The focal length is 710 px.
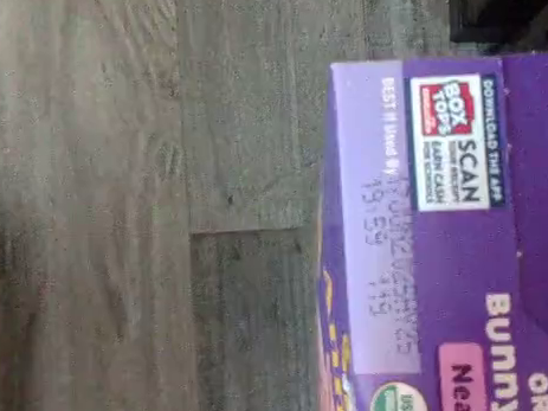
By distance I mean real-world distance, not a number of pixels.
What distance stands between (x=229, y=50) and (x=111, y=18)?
9.0cm

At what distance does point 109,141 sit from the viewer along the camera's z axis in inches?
21.00

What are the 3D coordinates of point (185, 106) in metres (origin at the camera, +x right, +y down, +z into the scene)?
(-0.066, -0.074, 0.537)

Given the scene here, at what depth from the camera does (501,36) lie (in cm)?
51.7

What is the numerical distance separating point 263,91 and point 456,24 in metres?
0.151

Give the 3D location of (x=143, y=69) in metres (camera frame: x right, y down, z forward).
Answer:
(-0.097, -0.101, 0.538)

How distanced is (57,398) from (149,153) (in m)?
0.188

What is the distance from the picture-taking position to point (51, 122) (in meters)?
0.534

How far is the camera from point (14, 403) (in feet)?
1.694

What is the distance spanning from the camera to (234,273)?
0.527 metres

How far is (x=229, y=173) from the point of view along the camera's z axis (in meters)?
0.533

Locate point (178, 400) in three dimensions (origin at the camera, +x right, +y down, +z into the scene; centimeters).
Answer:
(-6.9, 14.1, 51.8)

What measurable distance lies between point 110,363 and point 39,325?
5.8 centimetres

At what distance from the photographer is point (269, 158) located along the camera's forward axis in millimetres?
535

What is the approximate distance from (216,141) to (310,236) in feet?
0.328

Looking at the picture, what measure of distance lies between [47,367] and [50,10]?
10.30 inches

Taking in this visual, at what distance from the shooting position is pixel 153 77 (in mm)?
538

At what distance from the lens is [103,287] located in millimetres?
524
